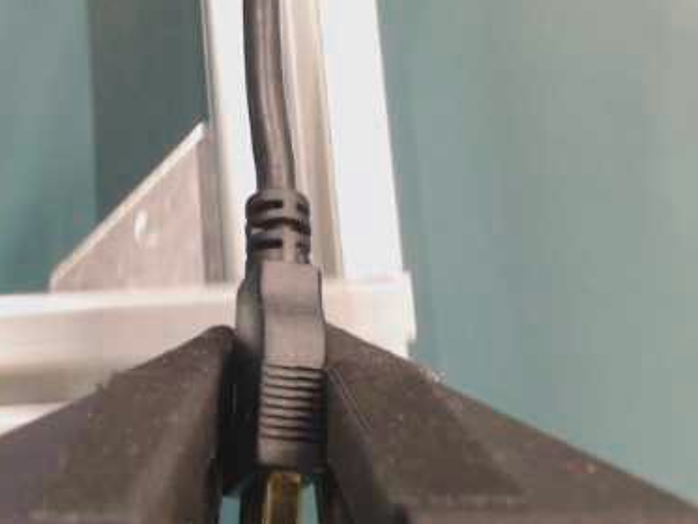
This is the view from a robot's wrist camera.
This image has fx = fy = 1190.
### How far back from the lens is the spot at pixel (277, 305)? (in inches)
The camera is 5.7 inches from the spot at pixel (277, 305).

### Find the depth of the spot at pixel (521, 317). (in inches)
It's 9.0 inches away.

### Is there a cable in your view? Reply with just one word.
Yes

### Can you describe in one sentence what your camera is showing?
Two dark gripper jaws are holding a black cable connector in front of a silver metal frame and a blue-green background.

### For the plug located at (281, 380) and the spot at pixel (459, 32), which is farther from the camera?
The spot at pixel (459, 32) is farther.

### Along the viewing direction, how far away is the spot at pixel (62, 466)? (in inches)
Roughly 3.6 inches from the viewpoint.

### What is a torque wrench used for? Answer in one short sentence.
It tightens a bolt or nut to a set torque.

